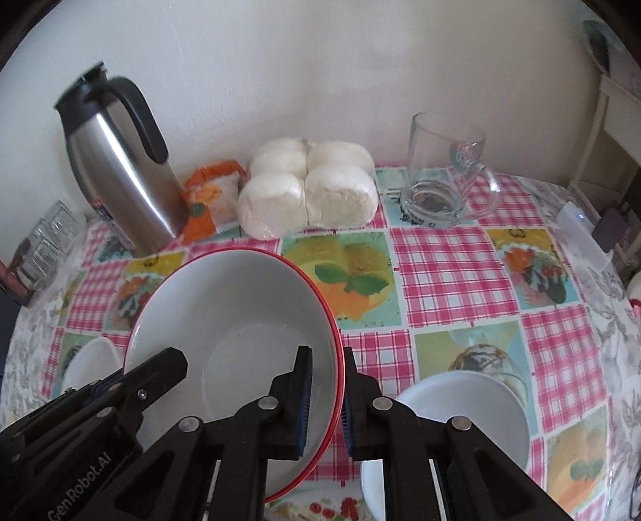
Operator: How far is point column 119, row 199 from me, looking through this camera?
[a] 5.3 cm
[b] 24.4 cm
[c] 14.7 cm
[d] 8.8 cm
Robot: [b]
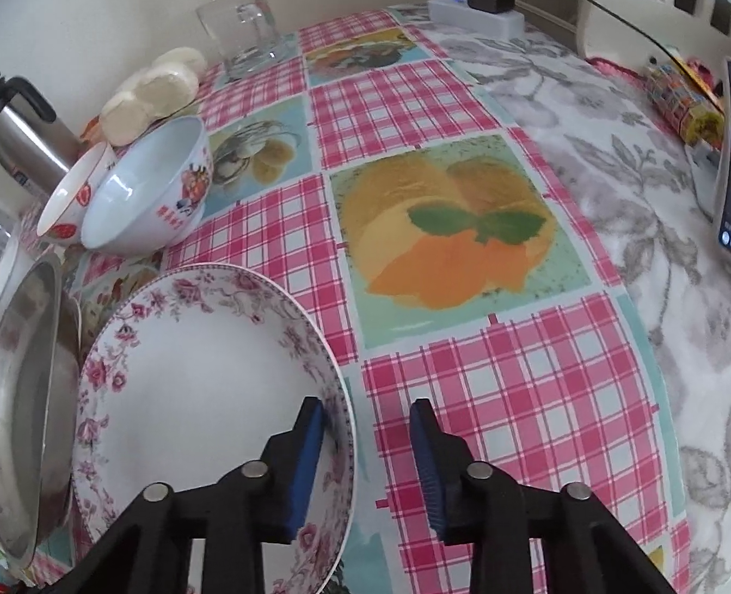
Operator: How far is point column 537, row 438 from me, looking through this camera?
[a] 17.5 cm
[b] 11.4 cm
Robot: [b]
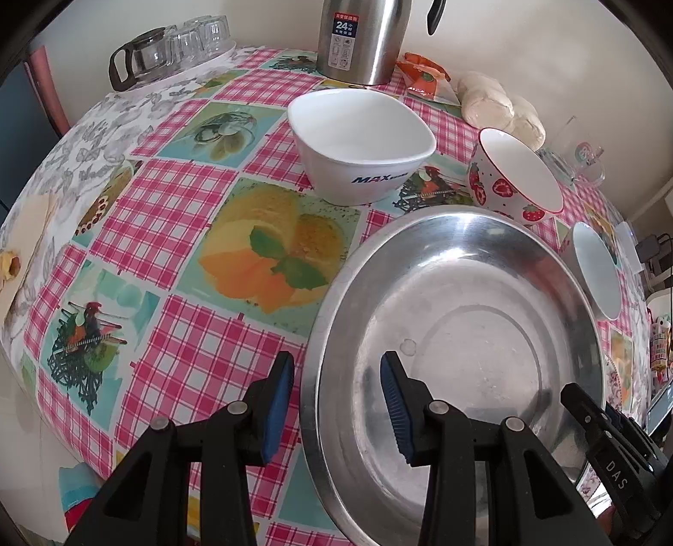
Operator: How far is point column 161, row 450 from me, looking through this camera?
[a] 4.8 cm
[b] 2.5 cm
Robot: [a]
